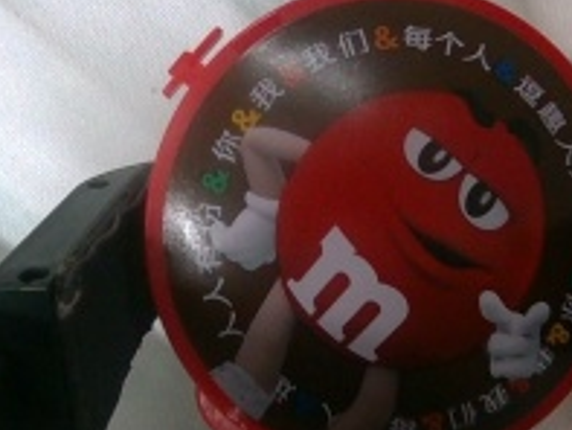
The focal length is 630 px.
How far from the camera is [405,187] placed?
83 millimetres

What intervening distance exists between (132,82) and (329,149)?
81 millimetres

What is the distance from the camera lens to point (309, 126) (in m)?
0.08

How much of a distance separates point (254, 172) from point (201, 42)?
7.6cm

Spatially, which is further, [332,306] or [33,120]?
[33,120]

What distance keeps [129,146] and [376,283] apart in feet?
0.28

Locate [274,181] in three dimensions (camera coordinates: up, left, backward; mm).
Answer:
(4, 1, -82)

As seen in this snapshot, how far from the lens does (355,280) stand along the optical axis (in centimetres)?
8.4

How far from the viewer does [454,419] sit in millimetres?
86

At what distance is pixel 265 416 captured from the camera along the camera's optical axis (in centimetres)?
8.5

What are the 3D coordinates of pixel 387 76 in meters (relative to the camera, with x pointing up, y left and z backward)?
(0.018, -0.013, -0.081)

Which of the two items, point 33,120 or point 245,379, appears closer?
point 245,379

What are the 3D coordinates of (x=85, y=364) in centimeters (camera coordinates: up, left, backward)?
(-1.7, 2.3, -7.3)

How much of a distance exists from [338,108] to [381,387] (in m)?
0.04

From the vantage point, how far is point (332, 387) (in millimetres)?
85

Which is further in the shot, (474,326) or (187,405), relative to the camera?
(187,405)

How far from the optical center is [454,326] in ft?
0.28

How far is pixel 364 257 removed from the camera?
0.08m

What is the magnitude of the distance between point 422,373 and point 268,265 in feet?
0.08

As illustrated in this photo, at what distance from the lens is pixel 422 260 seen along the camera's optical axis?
0.275ft

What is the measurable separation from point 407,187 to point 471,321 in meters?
0.02
